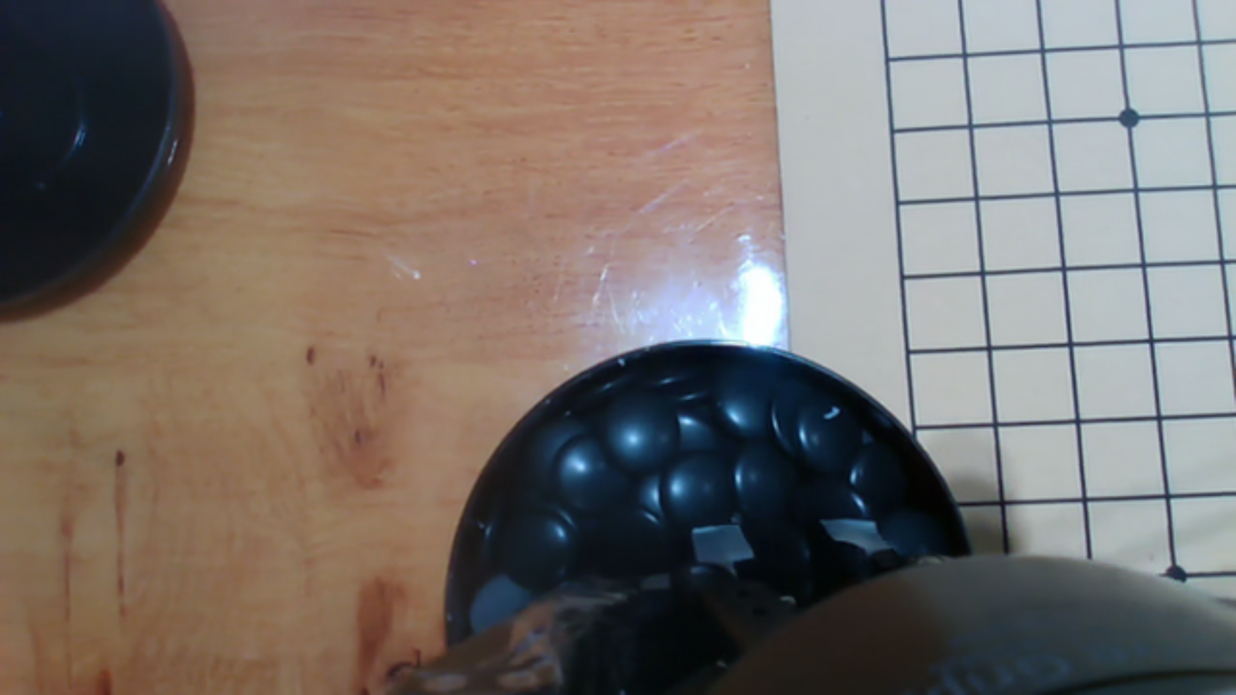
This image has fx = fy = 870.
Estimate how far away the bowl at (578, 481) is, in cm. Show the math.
Real size: about 11.4 cm
Edges: (468, 502), (925, 454)
Size in pixels = sqrt((925 - 468)^2 + (502 - 454)^2) = 460 px
Depth = focal length * real size / size in pixels = 870 * 11.4 / 460 = 21.6 cm
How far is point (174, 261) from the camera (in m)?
0.274
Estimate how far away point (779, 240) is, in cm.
26.7
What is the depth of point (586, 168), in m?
0.272
